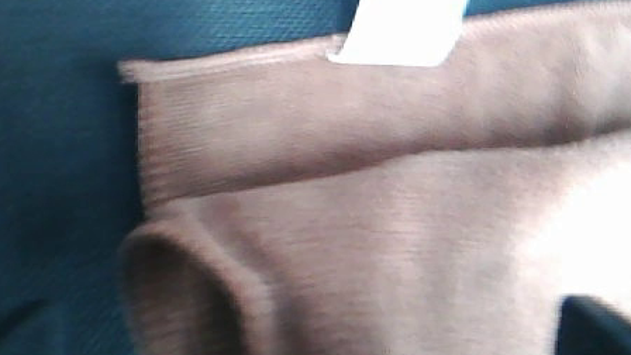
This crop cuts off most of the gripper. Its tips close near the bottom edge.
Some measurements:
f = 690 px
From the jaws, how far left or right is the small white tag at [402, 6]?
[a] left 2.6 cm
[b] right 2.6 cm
b

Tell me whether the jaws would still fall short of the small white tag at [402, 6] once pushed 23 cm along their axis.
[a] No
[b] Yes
a

